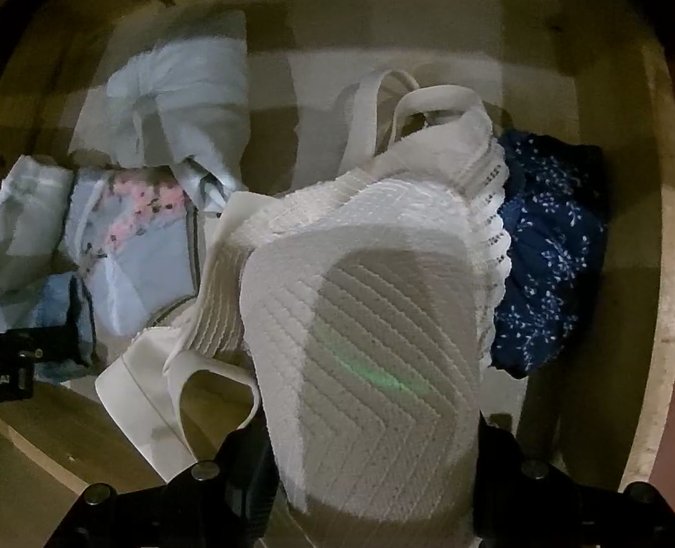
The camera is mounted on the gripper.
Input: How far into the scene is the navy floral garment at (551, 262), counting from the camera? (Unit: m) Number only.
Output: 0.113
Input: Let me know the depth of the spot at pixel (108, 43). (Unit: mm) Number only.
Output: 224
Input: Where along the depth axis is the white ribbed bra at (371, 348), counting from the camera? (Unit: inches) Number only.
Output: 3.2
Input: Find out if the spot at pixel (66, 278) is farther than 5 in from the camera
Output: yes
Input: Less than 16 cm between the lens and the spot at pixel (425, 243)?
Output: yes
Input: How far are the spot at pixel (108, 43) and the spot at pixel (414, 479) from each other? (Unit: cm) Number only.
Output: 34.1
